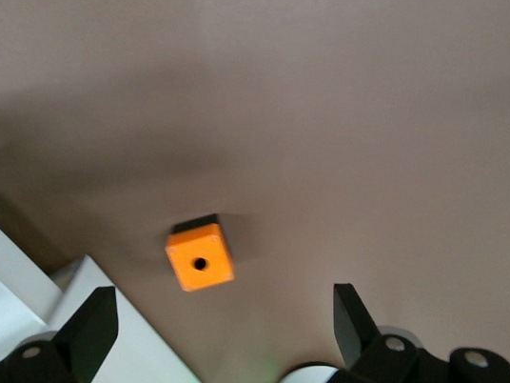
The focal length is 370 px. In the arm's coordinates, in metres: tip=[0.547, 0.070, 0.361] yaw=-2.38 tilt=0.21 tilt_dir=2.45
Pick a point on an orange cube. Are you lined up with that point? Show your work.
Orange cube: pixel (200, 256)
Spot straight below the gripper: (232, 113)
Error right in the image ≈ -0.049 m
Error up in the image ≈ -0.190 m
Image right, in the arm's axes = (cos(yaw), sin(yaw)) = (cos(-2.38), sin(-2.38)) = (-0.724, -0.690)
Image up, in the arm's axes = (-sin(yaw), cos(yaw)) = (0.690, -0.724)
Move = error right · image right + error up · image up = -0.049 · (-0.724, -0.690) + (-0.190) · (0.690, -0.724) = (-0.096, 0.171) m
Target = tip + move = (0.547, 0.070) + (-0.096, 0.171) = (0.451, 0.241) m
Distance to move = √((-0.096)² + 0.171²) = 0.196 m
Lined up (within 0.02 m)? 0.196 ≥ 0.02, so no
